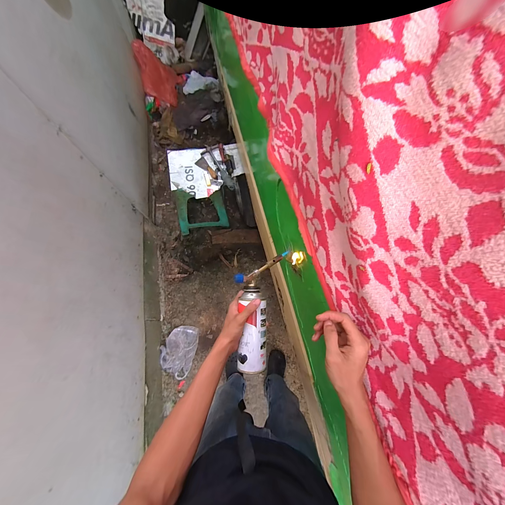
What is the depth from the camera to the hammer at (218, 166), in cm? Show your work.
Opposite edges: (206, 147), (235, 187)
Real size parallel to the image plane ≈ 24.3 cm
Size in pixels = √((235 - 206)² + (187 - 147)²) = 49 px
Focal length ≈ 210 px
Distance from the camera = focal length × real size / size in pixels = 210 × 24.3 / 49 = 104.1 cm
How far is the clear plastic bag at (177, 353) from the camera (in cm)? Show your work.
Opposite edges: (193, 326), (176, 379)
Real size parallel to the image plane ≈ 32.7 cm
Size in pixels = √((193 - 176)² + (379 - 326)²) = 56 px
Distance from the camera = focal length × real size / size in pixels = 210 × 32.7 / 56 = 122.6 cm
